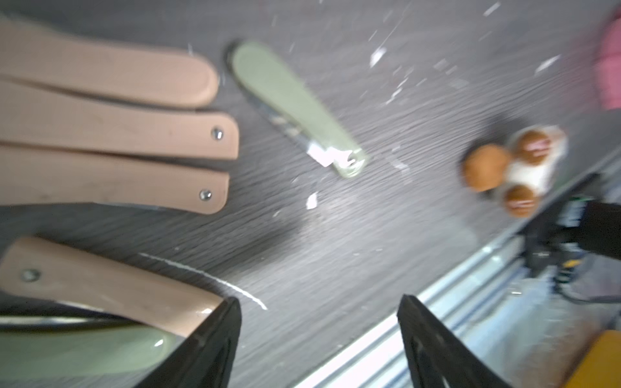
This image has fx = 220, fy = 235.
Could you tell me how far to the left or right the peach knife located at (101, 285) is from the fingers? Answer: 4.1 inches to the left.
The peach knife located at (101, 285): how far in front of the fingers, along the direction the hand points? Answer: 0.4 inches.
